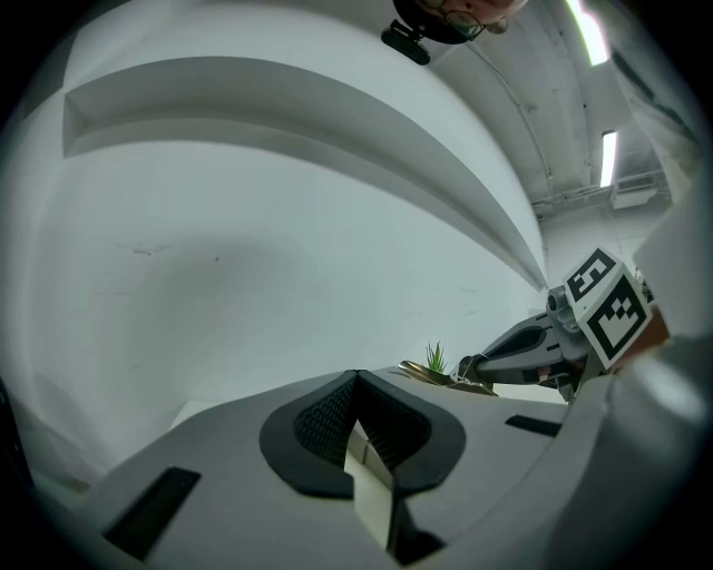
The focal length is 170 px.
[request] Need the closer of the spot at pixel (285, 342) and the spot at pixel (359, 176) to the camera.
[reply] The spot at pixel (285, 342).
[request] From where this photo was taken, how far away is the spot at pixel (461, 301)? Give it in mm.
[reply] 647 millimetres.
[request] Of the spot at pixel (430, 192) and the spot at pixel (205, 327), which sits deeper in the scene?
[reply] The spot at pixel (430, 192).
